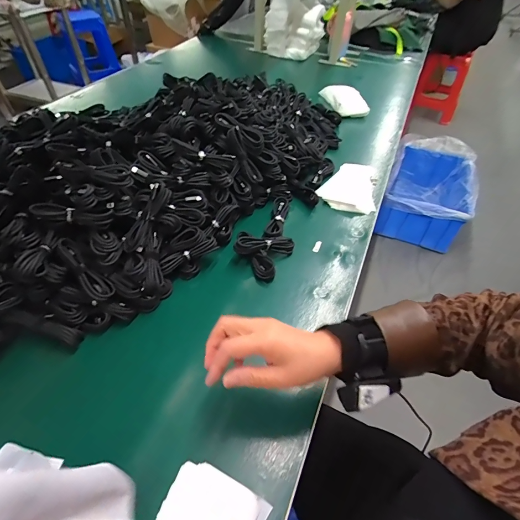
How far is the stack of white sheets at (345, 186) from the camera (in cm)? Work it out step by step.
Edges: (315, 191), (373, 191)
Real size ≈ 13.0 cm
Apparent size = 373 - 315 = 58 px
Focal length ≈ 320 px
Distance from the camera = focal length * real size / apparent size = 320 * 13.0 / 58 = 71.7 cm
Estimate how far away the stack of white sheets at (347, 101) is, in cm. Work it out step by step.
Edges: (330, 85), (361, 117)
Real size ≈ 14.1 cm
Apparent size = sqrt((361 - 330)^2 + (117 - 85)^2) = 45 px
Distance from the camera = focal length * real size / apparent size = 320 * 14.1 / 45 = 100.3 cm
